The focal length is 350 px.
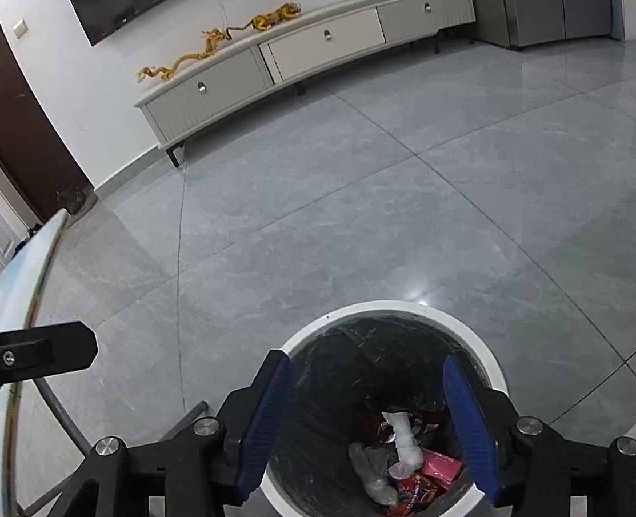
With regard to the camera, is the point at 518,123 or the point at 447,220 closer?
the point at 447,220

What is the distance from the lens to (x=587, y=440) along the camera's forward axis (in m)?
0.362

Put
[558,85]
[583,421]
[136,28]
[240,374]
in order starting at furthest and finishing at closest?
1. [136,28]
2. [558,85]
3. [240,374]
4. [583,421]

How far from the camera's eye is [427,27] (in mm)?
1515

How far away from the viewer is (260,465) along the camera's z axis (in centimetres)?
8.3

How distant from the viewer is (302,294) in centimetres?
78.3

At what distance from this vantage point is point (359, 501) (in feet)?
1.194

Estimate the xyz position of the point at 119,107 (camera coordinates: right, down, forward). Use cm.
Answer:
(-115.1, -84.6, 162.3)

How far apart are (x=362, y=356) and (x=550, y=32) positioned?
2018 millimetres

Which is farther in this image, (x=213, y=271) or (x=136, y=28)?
(x=136, y=28)

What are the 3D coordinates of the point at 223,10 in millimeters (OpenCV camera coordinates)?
(-541, -1283, 1453)

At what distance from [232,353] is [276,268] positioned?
240 mm

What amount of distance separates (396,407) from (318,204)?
2.169 feet

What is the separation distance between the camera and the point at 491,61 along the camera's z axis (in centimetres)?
139.6

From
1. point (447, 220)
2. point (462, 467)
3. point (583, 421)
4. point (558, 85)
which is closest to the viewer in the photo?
point (462, 467)

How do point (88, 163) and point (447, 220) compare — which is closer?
point (447, 220)

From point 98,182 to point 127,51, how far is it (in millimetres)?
825

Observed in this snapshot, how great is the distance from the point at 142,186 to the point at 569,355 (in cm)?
193.9

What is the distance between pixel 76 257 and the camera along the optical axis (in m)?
1.503

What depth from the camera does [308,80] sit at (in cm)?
189.3

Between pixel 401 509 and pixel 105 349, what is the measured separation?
0.969m

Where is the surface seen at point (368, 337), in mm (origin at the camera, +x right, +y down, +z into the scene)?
(55, 89, 384)

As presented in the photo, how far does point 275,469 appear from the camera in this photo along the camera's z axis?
11.53 inches
